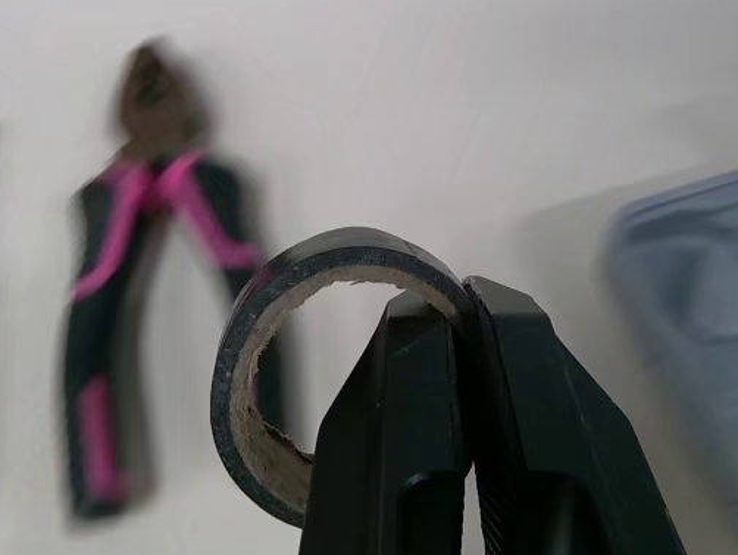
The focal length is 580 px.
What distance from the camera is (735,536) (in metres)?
0.134

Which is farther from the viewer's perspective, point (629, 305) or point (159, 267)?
point (159, 267)

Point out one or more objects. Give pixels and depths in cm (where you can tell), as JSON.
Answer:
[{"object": "tape roll", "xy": [268, 358]}, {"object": "pliers", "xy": [97, 321], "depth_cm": 15.8}]

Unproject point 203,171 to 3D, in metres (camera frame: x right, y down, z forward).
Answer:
(-0.050, -0.033, 0.179)

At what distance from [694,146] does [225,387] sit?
0.185 meters

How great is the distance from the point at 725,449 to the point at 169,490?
0.453 feet

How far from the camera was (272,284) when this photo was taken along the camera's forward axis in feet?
0.243

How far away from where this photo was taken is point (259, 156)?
19.8cm

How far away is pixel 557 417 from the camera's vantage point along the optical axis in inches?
2.46

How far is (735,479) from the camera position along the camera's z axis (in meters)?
0.135

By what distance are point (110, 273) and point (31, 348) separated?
3.1 centimetres

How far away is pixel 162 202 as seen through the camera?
0.584 ft

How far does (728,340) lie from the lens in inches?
6.09

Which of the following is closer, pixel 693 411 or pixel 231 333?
pixel 231 333

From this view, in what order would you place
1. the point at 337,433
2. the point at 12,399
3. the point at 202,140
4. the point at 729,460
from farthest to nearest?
1. the point at 202,140
2. the point at 12,399
3. the point at 729,460
4. the point at 337,433

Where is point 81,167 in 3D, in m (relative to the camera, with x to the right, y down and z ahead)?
(-0.095, -0.037, 0.195)

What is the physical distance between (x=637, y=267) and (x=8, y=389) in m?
0.177

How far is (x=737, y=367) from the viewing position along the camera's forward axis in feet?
0.499
